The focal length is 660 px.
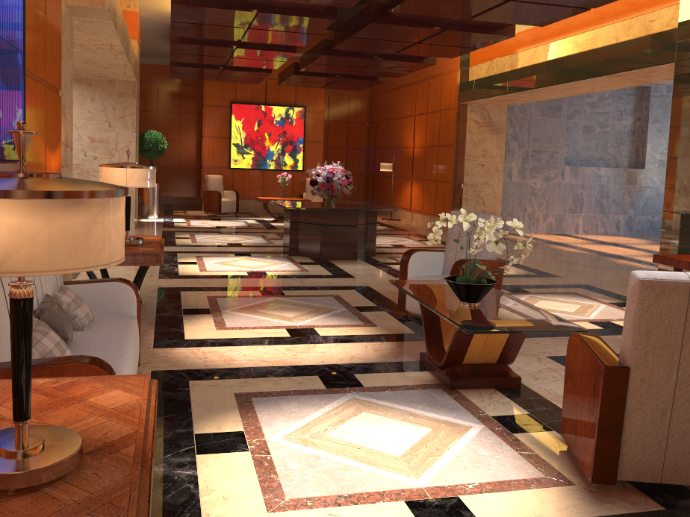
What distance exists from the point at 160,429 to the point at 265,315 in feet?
8.32

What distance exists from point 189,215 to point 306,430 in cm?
1308

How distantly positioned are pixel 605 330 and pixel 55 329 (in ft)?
15.0

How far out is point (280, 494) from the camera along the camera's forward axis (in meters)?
2.74

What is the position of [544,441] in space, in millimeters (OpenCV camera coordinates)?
(1002, 916, 3397)

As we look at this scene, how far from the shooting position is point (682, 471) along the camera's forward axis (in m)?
2.85

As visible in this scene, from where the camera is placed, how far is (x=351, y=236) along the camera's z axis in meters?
9.38

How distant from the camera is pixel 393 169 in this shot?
54.2ft

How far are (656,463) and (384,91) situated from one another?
1700 cm

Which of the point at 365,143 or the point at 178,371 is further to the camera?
the point at 365,143

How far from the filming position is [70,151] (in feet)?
21.4

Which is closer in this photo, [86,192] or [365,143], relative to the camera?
[86,192]

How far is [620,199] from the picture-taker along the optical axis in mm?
15123

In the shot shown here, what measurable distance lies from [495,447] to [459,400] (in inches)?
24.8

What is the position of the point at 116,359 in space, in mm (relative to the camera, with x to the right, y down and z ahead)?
(-1091, 479, 3162)

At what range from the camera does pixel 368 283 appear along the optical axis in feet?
25.1

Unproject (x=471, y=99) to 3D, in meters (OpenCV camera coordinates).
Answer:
(2.57, -3.23, 13.31)

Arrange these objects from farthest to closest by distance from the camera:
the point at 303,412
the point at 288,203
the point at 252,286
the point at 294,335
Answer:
the point at 288,203 → the point at 252,286 → the point at 294,335 → the point at 303,412

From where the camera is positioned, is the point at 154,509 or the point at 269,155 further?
the point at 269,155

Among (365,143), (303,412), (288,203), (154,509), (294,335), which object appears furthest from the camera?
(365,143)

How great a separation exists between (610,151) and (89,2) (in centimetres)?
1246

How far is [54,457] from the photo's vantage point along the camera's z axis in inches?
59.4

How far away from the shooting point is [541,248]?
11942 millimetres
